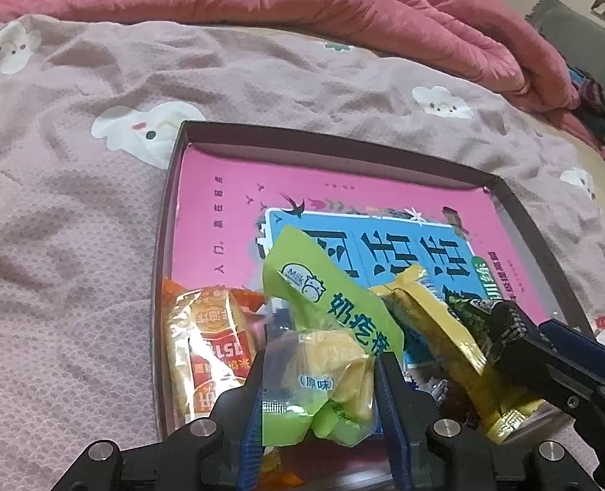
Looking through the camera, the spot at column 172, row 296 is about 0.145 m away.
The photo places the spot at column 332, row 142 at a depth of 0.260 m.
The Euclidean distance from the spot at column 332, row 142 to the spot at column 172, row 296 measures 0.172 m.
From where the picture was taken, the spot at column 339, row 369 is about 0.107 m away.
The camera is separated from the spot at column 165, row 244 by 0.167 m.
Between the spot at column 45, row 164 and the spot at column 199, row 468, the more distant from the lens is the spot at column 45, row 164.
